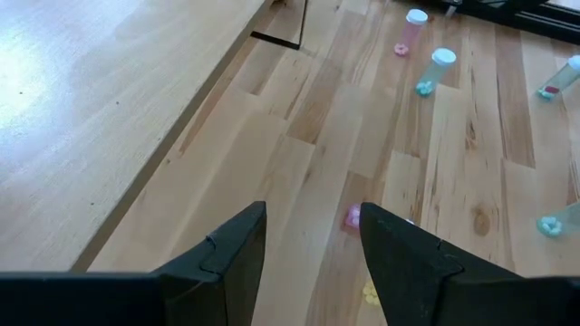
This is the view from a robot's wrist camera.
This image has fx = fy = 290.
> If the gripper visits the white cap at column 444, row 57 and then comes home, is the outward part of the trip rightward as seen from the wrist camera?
Yes
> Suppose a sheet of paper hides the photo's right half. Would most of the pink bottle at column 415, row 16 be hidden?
Yes
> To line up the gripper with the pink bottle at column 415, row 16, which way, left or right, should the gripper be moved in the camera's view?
Right
